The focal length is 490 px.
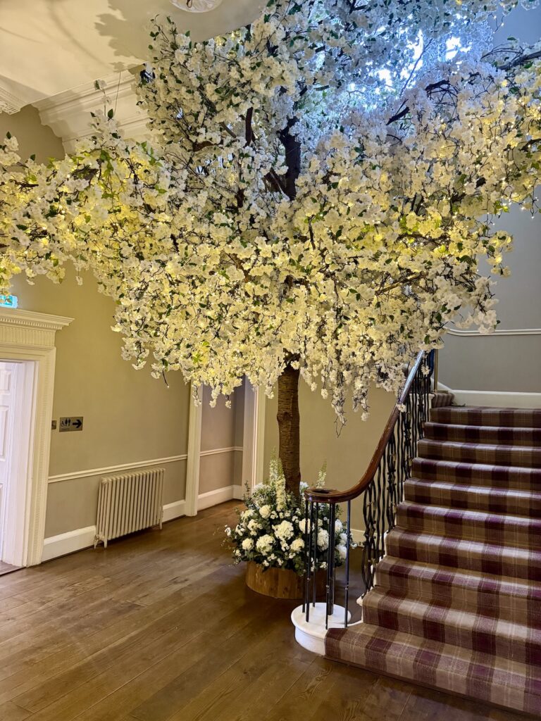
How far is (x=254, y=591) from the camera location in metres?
4.17

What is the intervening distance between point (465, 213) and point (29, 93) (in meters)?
2.15

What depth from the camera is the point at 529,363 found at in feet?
19.3

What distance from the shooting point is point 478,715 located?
8.50 ft

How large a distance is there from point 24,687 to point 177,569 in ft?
6.47

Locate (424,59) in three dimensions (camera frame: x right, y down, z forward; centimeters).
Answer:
(111, -218, 352)

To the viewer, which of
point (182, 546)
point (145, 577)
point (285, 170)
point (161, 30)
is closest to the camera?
point (161, 30)

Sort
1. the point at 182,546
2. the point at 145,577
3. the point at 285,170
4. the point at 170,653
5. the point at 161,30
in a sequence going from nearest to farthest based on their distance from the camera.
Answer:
1. the point at 161,30
2. the point at 285,170
3. the point at 170,653
4. the point at 145,577
5. the point at 182,546

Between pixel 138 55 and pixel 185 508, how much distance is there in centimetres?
566

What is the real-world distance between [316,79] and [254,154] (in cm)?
82

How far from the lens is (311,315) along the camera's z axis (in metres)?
2.77

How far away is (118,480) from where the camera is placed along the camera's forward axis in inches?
213

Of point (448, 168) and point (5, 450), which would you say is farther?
point (5, 450)

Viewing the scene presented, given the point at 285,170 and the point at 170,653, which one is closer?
the point at 285,170

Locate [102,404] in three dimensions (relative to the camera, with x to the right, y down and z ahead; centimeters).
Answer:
(-183, 48, 530)

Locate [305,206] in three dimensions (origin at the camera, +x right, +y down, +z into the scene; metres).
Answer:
(0.17, -0.75, 2.38)

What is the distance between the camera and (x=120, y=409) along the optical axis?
5.53m

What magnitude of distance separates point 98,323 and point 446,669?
435 centimetres

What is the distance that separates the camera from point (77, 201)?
210 centimetres

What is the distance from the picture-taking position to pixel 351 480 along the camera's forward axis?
581 centimetres

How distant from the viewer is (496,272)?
2266mm

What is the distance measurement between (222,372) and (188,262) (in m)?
1.39
